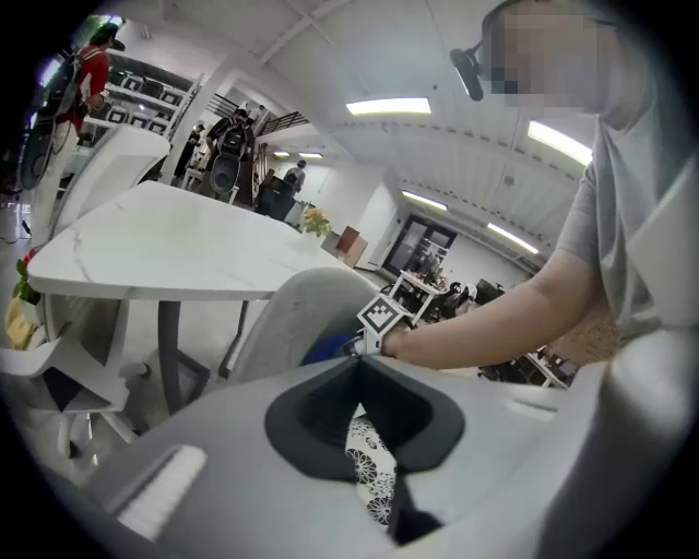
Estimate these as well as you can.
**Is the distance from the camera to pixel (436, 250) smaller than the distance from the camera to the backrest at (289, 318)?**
no

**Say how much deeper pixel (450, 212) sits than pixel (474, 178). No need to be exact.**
about 5 feet

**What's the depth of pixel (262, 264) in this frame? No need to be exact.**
about 1 foot

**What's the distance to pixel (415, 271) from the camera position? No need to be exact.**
about 9 feet

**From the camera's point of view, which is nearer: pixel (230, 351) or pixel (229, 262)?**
pixel (229, 262)

